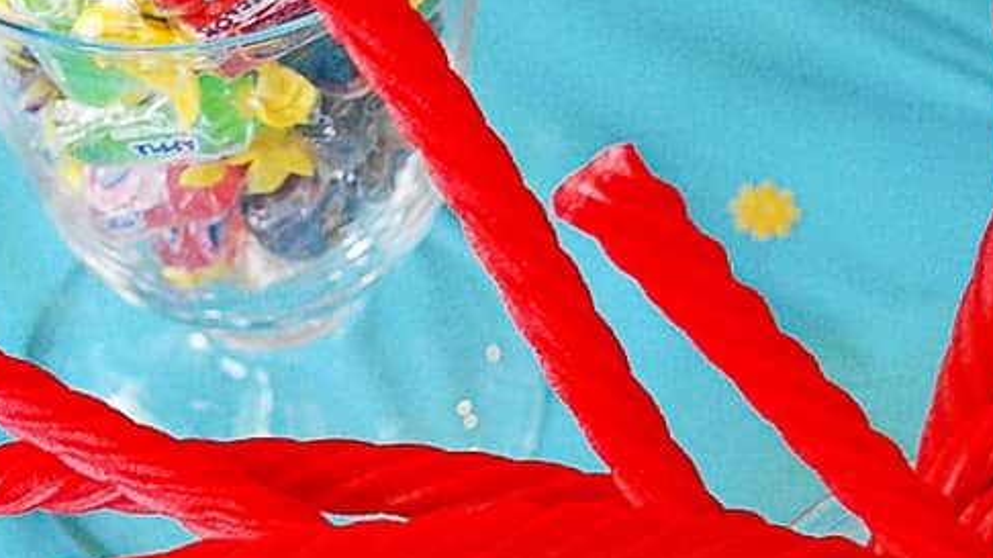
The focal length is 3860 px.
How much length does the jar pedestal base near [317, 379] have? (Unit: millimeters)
99 mm.
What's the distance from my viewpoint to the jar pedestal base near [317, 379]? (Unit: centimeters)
It's about 76.4 cm away.
